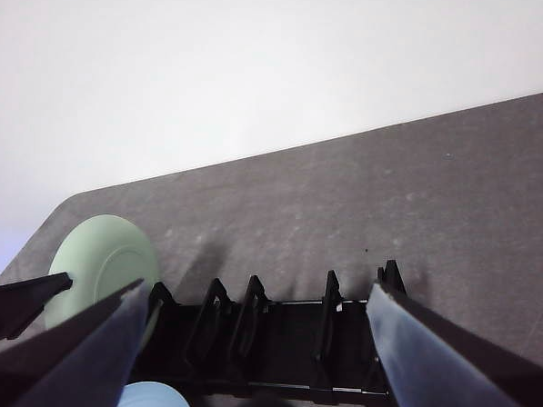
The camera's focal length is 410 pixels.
Prompt: The green plate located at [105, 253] — left of the gripper or not?
Response: yes

Prompt: What is the depth value of the green plate? A rough figure will do.
Response: around 452 mm

